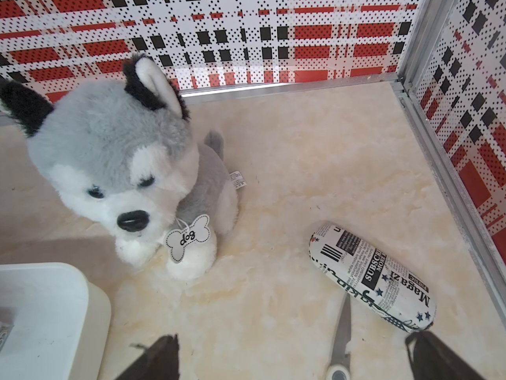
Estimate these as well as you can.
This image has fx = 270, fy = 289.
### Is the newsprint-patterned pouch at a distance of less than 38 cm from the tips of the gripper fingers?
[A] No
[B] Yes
B

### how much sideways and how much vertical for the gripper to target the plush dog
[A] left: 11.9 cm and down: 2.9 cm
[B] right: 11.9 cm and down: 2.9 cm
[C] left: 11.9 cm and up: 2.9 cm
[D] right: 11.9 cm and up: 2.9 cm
C

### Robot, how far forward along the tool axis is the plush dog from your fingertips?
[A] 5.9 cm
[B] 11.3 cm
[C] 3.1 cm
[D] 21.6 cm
B

